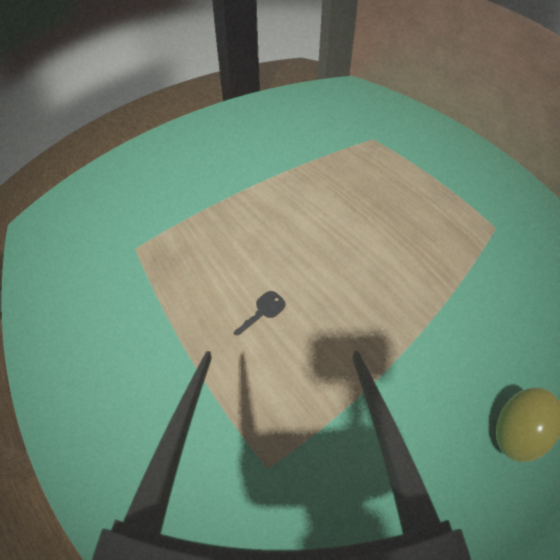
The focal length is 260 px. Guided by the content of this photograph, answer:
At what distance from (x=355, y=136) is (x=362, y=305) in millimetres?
327

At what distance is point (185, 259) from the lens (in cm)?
25.0

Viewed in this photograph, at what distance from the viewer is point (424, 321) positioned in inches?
8.40

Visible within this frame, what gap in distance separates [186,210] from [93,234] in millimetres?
134

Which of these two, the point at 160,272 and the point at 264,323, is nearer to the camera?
the point at 264,323

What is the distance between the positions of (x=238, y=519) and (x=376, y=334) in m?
0.19

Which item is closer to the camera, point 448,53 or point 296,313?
point 296,313

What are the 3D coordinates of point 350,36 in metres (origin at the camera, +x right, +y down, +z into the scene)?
(0.565, -1.951, 1.385)

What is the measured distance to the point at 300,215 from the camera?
0.924 ft

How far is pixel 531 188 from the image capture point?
0.37 metres

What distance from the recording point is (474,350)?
0.20m

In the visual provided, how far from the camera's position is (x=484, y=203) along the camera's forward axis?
314mm

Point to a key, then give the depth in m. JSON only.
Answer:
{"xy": [264, 309], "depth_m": 0.219}

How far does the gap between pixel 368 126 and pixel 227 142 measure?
269 millimetres

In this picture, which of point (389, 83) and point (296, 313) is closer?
point (296, 313)

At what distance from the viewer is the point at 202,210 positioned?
290 millimetres

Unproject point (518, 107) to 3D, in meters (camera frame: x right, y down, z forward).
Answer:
(0.581, -0.420, 0.339)

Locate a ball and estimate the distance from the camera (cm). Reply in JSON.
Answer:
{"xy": [526, 422], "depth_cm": 11.1}

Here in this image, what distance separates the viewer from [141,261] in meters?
0.25
